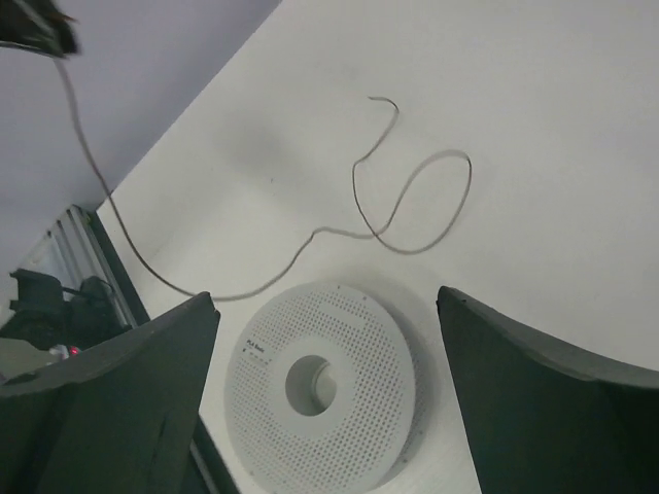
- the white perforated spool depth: 34 centimetres
